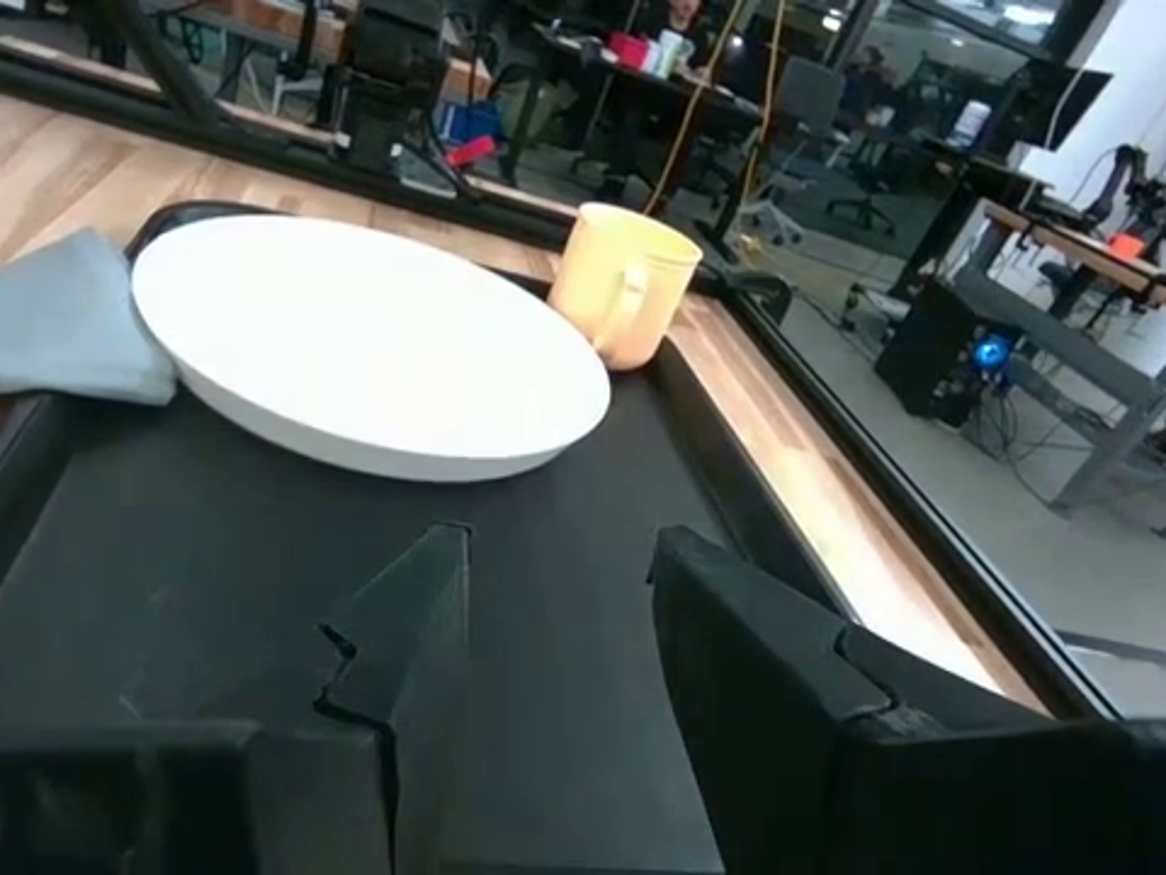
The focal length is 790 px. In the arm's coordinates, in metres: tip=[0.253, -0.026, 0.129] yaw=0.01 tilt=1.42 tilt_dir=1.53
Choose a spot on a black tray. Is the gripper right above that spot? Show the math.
Black tray: pixel (137, 548)
Going straight down, the gripper lands: below the image
Offset right in the image ~ -0.108 m
Offset up in the image ~ 0.140 m
Image right, in the arm's axes = (cos(yaw), sin(yaw)) = (cos(0.01), sin(0.01)) = (1.000, 0.010)
Image up, in the arm's axes = (-sin(yaw), cos(yaw)) = (-0.010, 1.000)
Move = offset right * image right + offset up * image up = -0.108 * (1.000, 0.010) + 0.140 * (-0.010, 1.000) = (-0.109, 0.139) m
Target = tip + move = (0.253, -0.026) + (-0.109, 0.139) = (0.144, 0.113) m
Length of the move = sqrt((-0.109)**2 + 0.139**2) = 0.177 m
Lined up (within 0.02 m)? 0.177 >= 0.02, so no
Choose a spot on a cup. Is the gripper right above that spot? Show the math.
Cup: pixel (630, 258)
Going straight down, the gripper lands: below the image
Offset right in the image ~ 0.090 m
Offset up in the image ~ 0.411 m
Image right, in the arm's axes = (cos(yaw), sin(yaw)) = (cos(0.01), sin(0.01)) = (1.000, 0.010)
Image up, in the arm's axes = (-sin(yaw), cos(yaw)) = (-0.010, 1.000)
Move = offset right * image right + offset up * image up = 0.090 * (1.000, 0.010) + 0.411 * (-0.010, 1.000) = (0.086, 0.412) m
Target = tip + move = (0.253, -0.026) + (0.086, 0.412) = (0.339, 0.386) m
Length of the move = sqrt(0.086**2 + 0.412**2) = 0.421 m
Lined up (within 0.02 m)? 0.421 >= 0.02, so no
